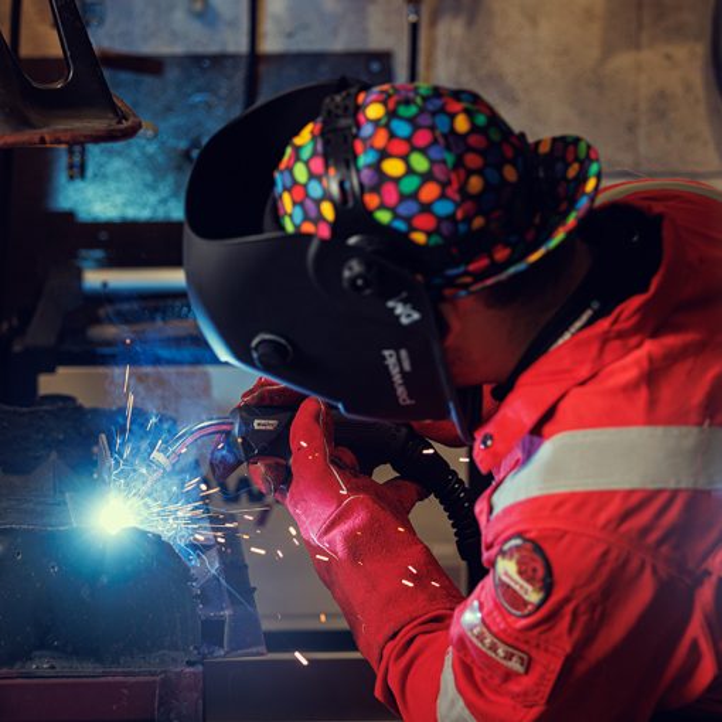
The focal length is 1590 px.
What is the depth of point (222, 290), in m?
1.241
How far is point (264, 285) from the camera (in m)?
1.231
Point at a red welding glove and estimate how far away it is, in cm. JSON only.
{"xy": [361, 535], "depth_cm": 143.5}
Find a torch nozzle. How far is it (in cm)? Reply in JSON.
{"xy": [187, 439], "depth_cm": 154.0}
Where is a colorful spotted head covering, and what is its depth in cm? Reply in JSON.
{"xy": [446, 183], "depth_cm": 120.7}
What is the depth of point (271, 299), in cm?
123.5
